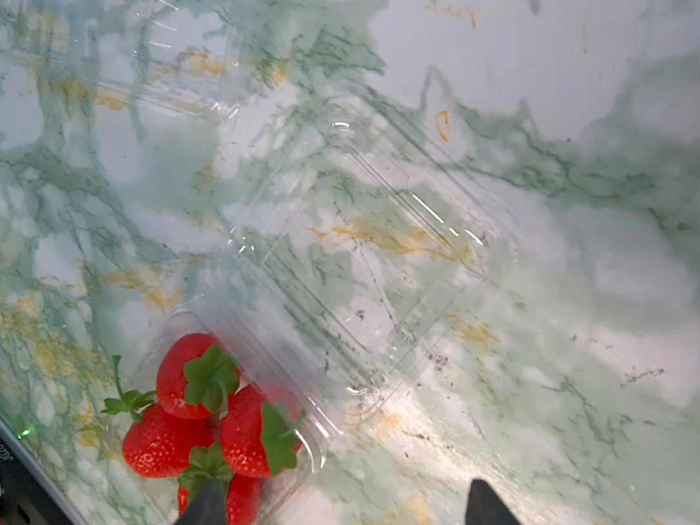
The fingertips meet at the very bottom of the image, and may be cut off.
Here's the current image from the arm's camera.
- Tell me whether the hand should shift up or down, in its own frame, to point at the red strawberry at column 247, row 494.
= down
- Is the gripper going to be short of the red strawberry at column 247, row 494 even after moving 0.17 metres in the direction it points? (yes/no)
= No.
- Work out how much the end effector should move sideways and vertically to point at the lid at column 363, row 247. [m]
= right 0.012 and up 0.006
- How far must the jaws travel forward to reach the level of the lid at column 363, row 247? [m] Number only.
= 0.114
